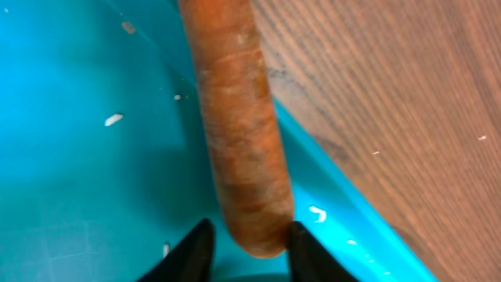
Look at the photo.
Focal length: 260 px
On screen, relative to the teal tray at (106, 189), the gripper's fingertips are lower.
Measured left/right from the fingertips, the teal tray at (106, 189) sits 2 inches to the left.
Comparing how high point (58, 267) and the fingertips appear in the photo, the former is lower.
